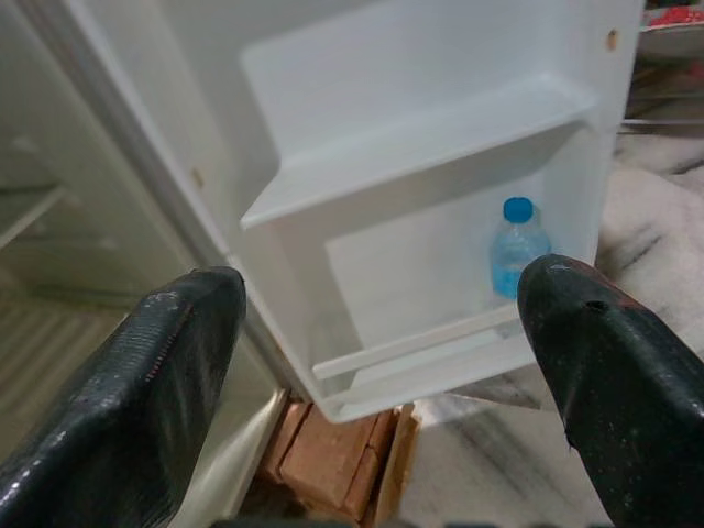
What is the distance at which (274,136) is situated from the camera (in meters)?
0.41

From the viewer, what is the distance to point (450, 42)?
382 millimetres

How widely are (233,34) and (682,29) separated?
119.0 cm

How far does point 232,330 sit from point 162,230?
1.215 feet

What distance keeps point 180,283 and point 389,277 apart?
475mm

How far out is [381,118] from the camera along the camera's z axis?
1.356 ft

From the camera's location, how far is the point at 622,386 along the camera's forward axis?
67 mm

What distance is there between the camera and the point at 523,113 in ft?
1.26

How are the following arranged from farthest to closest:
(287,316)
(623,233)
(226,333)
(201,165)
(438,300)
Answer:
(623,233) → (438,300) → (287,316) → (201,165) → (226,333)

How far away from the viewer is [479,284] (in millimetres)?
572

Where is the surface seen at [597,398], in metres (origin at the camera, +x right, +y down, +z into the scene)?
(0.040, 0.022, 0.072)

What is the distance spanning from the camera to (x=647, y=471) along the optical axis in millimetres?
63

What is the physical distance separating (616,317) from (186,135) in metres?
0.34

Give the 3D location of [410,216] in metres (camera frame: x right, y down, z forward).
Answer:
(0.063, -0.052, 0.495)

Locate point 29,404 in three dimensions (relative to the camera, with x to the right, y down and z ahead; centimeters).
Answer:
(-35.2, 15.3, 48.1)

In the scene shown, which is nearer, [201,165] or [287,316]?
[201,165]

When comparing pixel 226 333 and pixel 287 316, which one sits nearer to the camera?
pixel 226 333

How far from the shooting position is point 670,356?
0.203 ft

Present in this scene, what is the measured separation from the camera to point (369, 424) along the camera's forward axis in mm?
726

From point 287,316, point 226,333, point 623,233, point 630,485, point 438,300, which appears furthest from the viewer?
point 623,233

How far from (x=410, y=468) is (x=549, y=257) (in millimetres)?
819

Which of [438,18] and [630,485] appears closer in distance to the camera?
[630,485]

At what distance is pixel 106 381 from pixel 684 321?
1.09 metres
